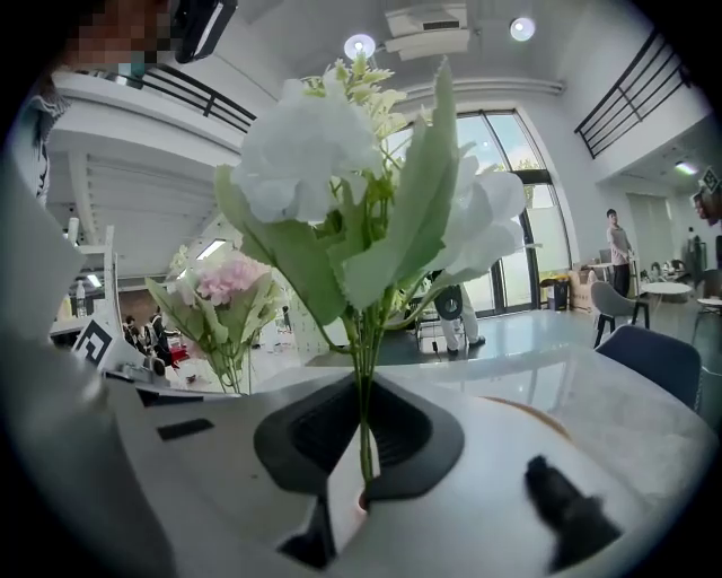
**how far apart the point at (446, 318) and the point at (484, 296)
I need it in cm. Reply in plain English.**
approx 178cm

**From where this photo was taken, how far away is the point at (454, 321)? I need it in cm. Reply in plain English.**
210cm.

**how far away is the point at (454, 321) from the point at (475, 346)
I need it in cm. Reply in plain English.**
It's about 45cm.

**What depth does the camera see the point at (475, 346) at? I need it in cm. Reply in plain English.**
About 197cm from the camera.

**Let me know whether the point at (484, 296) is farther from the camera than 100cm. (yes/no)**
yes

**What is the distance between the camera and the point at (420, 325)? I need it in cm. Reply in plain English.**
277cm or so.

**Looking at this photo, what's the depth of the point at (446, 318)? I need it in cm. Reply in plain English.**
Roughly 180cm.

